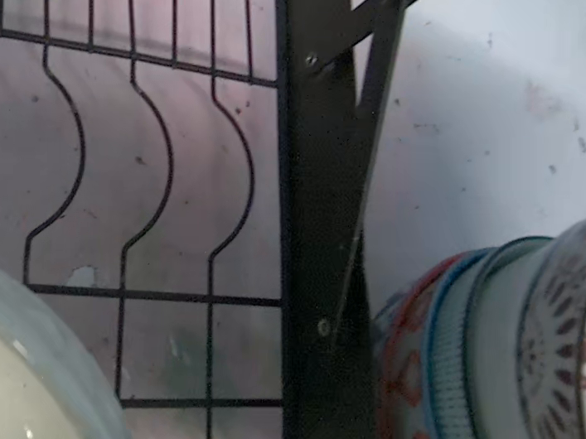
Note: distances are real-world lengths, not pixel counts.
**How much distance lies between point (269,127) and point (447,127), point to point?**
0.116 m

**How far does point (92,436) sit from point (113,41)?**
0.192 m

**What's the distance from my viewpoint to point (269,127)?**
0.268 m

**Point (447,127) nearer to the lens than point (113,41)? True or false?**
False

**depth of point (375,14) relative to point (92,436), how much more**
0.118 m

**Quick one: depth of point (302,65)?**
0.232 m

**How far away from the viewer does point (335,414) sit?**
0.206 m

